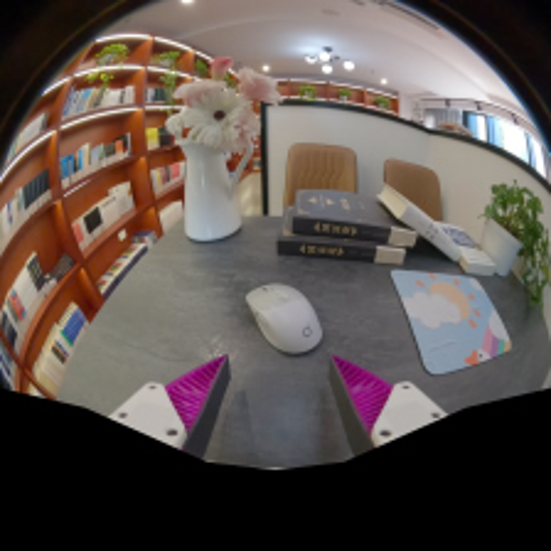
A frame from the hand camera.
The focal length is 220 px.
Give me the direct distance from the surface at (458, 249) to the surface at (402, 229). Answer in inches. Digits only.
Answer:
7.3
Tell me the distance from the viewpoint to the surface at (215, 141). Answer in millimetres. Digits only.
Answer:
274
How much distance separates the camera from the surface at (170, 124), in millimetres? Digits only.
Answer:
288
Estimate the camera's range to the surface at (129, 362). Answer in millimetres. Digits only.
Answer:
201
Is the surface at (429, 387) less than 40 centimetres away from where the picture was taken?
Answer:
yes
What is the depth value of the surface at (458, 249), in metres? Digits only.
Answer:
0.347
